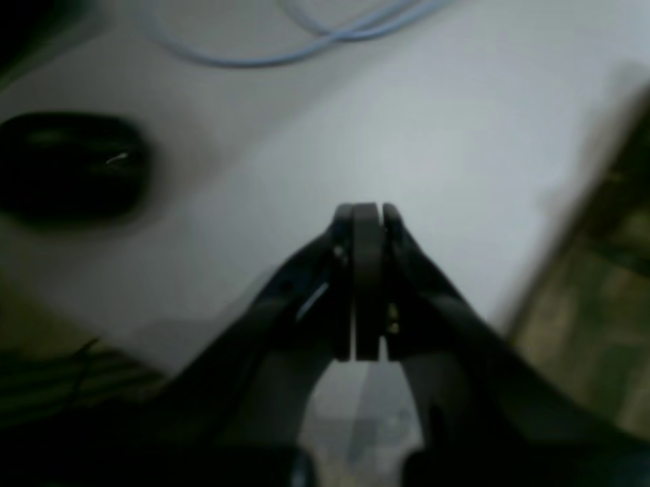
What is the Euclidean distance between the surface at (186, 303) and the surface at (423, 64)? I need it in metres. Roughly 0.204 m in a straight line.
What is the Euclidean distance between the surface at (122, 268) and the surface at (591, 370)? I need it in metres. Roughly 0.279 m in a straight line.
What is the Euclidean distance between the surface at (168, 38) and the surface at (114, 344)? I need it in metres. Roughly 0.212 m in a straight line.
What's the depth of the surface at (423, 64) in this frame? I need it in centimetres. Its depth is about 21.7 cm.
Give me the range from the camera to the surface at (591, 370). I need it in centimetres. Roughly 16.8 cm from the viewpoint.
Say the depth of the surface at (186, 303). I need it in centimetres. The depth is 23.5 cm.
